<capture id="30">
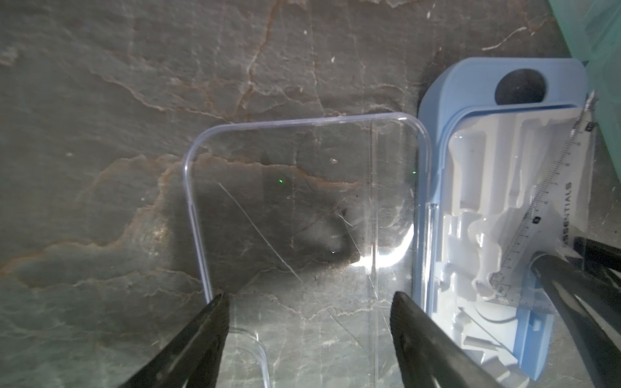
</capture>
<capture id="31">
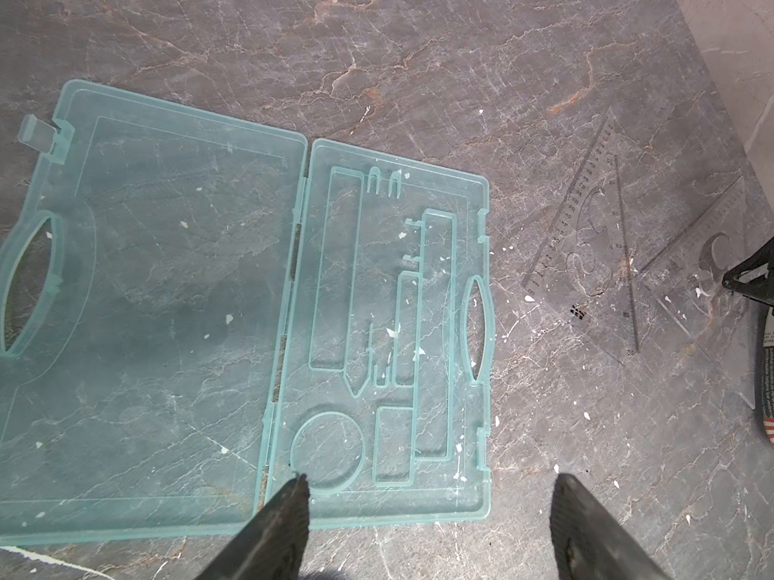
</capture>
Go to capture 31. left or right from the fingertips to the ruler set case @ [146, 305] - left
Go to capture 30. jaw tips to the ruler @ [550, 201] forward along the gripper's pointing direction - 3.6 cm
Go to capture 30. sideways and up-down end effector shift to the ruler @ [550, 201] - right: 12.7 cm / up: 3.0 cm
